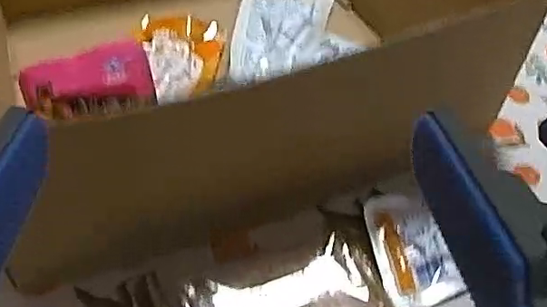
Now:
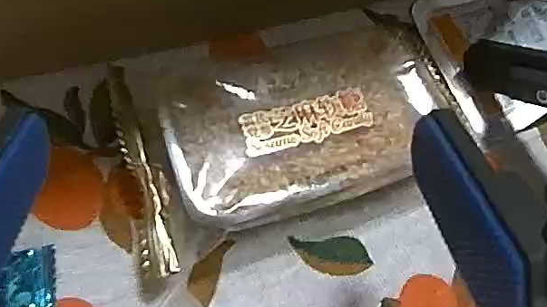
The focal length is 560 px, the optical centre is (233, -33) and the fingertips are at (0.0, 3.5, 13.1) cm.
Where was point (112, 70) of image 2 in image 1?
[148, 271]
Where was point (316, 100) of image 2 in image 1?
[283, 283]
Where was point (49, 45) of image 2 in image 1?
[102, 248]
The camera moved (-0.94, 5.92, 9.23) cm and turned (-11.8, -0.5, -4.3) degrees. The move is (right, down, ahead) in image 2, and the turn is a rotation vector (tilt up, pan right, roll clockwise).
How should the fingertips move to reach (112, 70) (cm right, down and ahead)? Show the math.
In image 1: (148, 271)
Lens distortion: too large to triangulate
Estimated depth ≈ 16.9 cm
Right of the camera ≈ -3.8 cm
Down from the camera ≈ 3.2 cm
From the fingertips = (right, down, depth) − fingertips = (-3.8, 3.2, 16.9) − (0.0, 3.5, 13.1) = (-3.8, -0.3, 3.8) cm
Would the fingertips close on that exact spot? no
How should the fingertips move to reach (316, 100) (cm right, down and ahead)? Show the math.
In image 1: (283, 283)
Lens distortion: noticeable, but triangulation still works here
Without the rotation = (283, 283) rotated by (11.8, 0.5, 4.3) degrees = (266, 148)
Parallax in x = 266 − 316 = -50 px
Pixels from centre = 266 − 233 = 33 px
Depth = (focal length × move right − pixels from centre × move ahead) / parallax = (560 × (-0.94) − 33 × 9.23) / (-50) = (-526.4 − 304.59) / (-50) = -830.99 / (-50) = 16.6 cm
Right of the camera ≈ 2.5 cm
Down from the camera ≈ 4.1 cm
From the fingertips = (right, down, depth) − fingertips = (2.5, 4.1, 16.6) − (0.0, 3.5, 13.1) = (2.5, 0.6, 3.5) cm
Would the fingertips close on that exact spot? no
